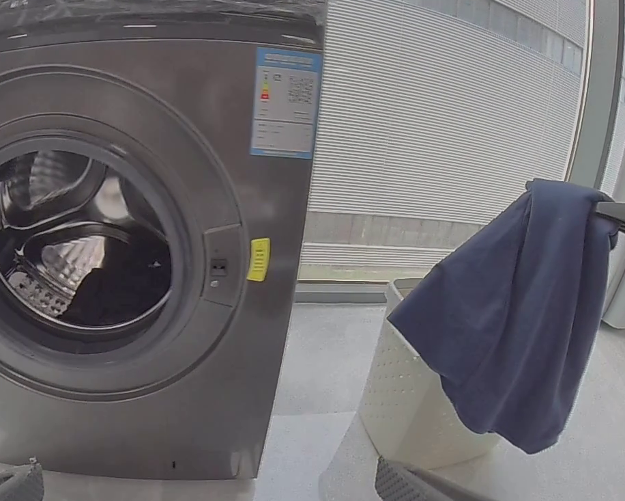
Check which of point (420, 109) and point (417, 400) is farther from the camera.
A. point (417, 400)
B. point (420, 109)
B
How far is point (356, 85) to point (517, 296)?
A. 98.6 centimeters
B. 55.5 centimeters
A
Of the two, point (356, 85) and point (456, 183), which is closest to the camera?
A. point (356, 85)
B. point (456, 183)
A
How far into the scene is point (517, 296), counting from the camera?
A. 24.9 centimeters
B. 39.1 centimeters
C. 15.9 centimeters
B
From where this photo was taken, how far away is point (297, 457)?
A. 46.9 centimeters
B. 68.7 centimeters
B
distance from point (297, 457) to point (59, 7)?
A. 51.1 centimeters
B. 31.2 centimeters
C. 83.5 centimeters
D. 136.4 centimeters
C
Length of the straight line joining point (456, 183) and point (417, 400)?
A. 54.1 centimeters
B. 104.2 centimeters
B
